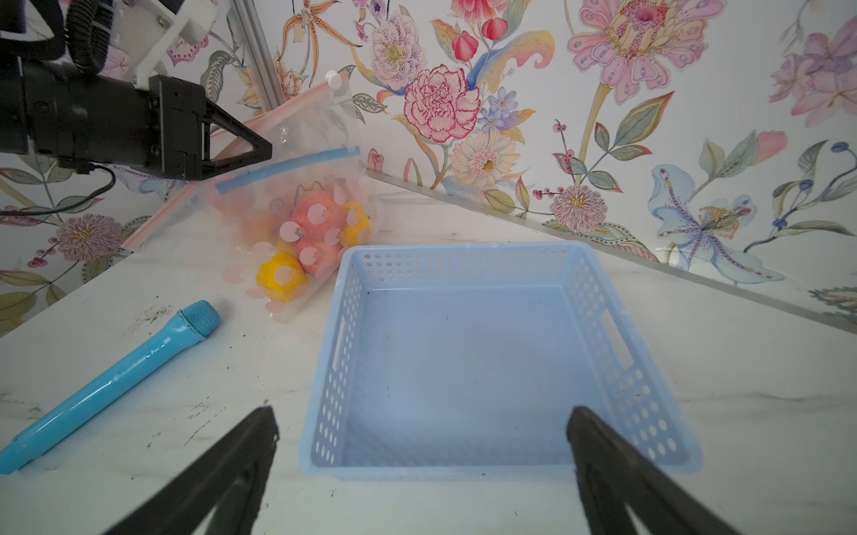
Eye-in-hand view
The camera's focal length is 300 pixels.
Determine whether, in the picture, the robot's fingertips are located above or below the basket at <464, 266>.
below

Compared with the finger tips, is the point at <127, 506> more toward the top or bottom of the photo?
bottom

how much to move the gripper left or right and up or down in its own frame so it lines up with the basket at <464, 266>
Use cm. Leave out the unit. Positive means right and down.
6.4, 12.0

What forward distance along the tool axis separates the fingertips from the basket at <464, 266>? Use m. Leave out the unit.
0.325

